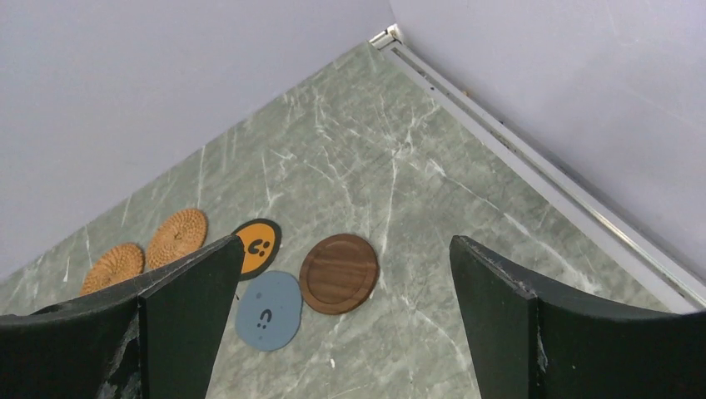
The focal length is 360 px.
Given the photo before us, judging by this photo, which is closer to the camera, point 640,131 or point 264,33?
point 640,131

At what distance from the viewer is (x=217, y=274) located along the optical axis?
12.4 cm

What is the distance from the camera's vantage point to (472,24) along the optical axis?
0.40m

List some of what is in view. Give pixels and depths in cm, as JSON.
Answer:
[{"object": "brown coaster", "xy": [340, 272], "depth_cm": 38.5}]

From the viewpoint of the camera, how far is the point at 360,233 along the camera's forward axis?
0.41 metres

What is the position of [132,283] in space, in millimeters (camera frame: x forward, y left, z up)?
(92, 59, -22)

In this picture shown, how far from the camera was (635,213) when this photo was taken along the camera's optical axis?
33.5cm

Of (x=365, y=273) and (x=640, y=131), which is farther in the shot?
(x=365, y=273)

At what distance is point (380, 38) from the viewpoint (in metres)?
0.60

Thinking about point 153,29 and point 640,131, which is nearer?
point 640,131

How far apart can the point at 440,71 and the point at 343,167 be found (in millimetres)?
226

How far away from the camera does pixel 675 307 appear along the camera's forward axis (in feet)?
0.90

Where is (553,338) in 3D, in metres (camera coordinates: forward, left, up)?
(0.070, -0.038, -0.027)

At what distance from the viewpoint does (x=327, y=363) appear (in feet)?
1.13

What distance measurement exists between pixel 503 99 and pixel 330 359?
351mm

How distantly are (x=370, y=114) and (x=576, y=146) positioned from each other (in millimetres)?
257

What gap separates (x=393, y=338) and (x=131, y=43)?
490 mm

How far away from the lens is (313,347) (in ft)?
1.17
